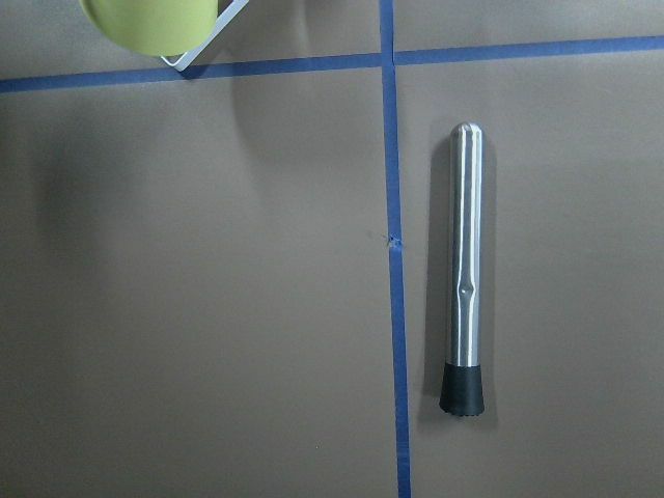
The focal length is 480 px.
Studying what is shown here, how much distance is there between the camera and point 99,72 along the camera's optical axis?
1.184ft

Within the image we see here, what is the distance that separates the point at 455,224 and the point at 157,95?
9.45 inches

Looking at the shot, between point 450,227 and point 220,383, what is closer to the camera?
point 450,227

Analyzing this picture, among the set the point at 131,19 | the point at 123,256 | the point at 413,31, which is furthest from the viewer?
the point at 123,256

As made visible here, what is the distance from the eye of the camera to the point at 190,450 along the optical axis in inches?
15.04

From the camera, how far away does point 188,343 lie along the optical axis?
375 millimetres

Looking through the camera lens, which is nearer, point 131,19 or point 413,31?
point 131,19

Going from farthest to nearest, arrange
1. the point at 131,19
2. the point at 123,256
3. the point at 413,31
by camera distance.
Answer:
the point at 123,256
the point at 413,31
the point at 131,19

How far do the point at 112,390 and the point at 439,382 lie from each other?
10.06 inches

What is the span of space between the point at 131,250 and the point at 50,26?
17.8cm

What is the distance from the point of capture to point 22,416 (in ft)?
1.266

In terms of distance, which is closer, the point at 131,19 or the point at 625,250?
the point at 131,19

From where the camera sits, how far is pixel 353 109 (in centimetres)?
35.5

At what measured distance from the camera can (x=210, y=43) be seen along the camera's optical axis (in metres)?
0.355

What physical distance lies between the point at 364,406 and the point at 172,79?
286 millimetres

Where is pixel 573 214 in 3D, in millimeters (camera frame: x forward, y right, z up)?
(353, 176, 28)

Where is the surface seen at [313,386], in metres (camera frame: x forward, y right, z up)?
(0.373, -0.014, -0.104)

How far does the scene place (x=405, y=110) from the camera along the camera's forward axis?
0.353m

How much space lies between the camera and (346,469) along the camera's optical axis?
37.7 cm

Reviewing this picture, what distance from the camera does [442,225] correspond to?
0.358 meters

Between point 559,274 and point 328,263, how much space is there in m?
0.172

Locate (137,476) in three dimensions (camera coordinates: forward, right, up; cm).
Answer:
(38.6, -15.6, -18.0)

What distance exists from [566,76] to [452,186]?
0.374 ft
